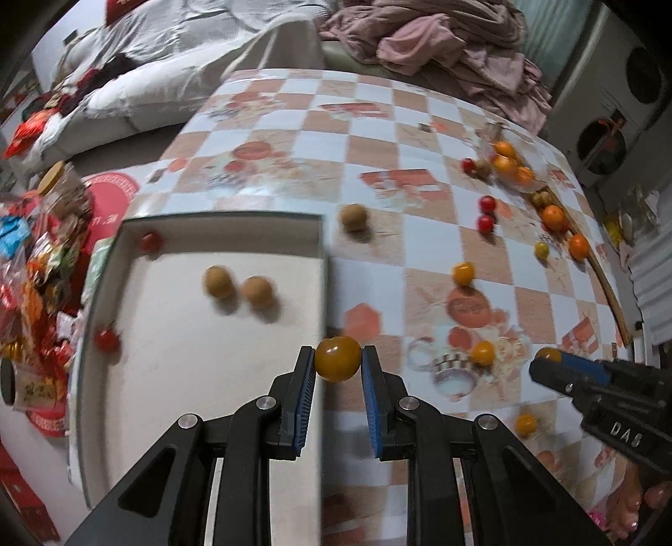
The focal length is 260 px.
Prompt: If this photo were cut into a left photo and a right photo, which one, right or left, would the white tray located at (x=192, y=355) mostly fit into? Answer in JSON.
Response: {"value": "left"}

Prompt: Suppose someone rolled the red cherry tomato located at (x=486, y=203) directly at the brown fruit located at (x=353, y=216). Would it head toward the left or right of the photo? Answer in JSON.
Response: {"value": "left"}

Prompt: Pushing the red cherry tomato located at (x=486, y=203) away from the brown fruit located at (x=353, y=216): left or right, camera view? Answer in JSON.
Response: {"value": "right"}

